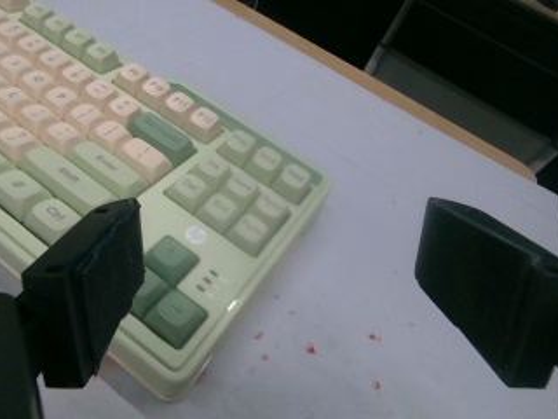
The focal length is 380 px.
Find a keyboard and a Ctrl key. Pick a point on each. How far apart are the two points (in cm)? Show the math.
Keyboard: at (37, 130), depth ≈ 19.4 cm
Ctrl key: at (51, 217), depth ≈ 16.1 cm
Gap in the image plane ≈ 5.1 cm
Depth gap = 19.4 − 16.1 = 3.3 cm
Distance = √(gap in the image plane² + depth gap²) = √(5.1² + 3.3²) = 6.1 cm
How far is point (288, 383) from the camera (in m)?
0.174
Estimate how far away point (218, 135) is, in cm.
23.2
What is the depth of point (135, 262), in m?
0.093
